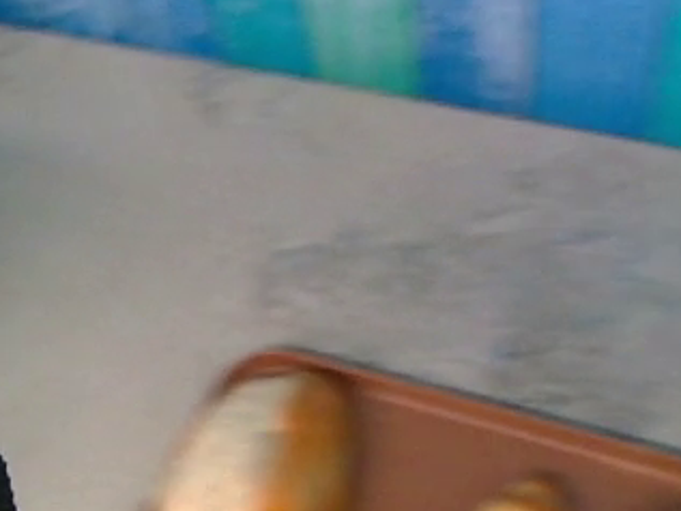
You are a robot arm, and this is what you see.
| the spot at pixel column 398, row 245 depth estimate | 58.3 centimeters |
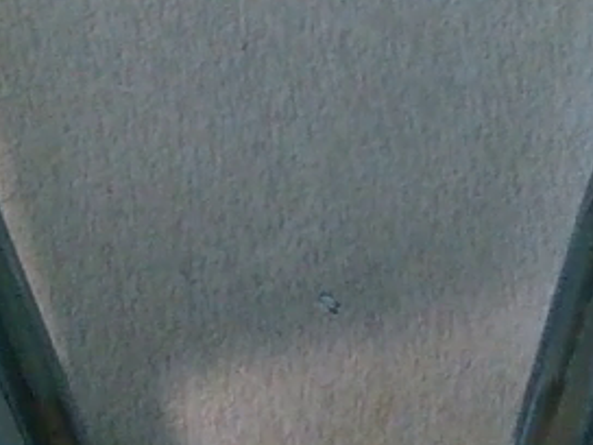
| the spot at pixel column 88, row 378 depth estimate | 9.1 centimeters |
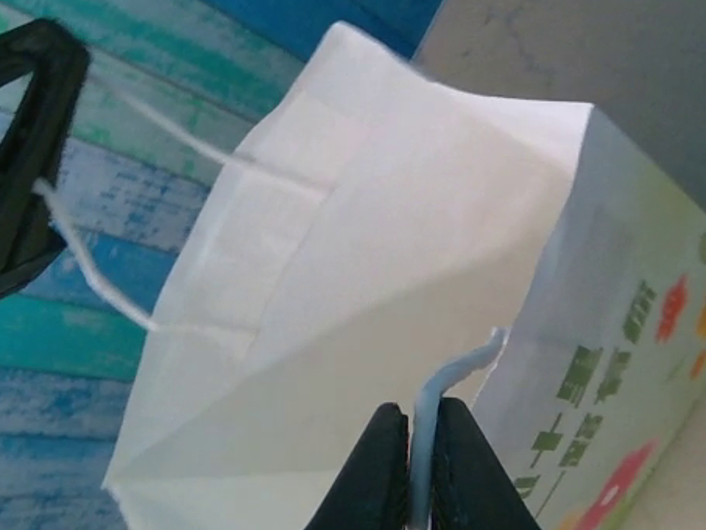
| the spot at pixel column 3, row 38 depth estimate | 18.6 centimeters |
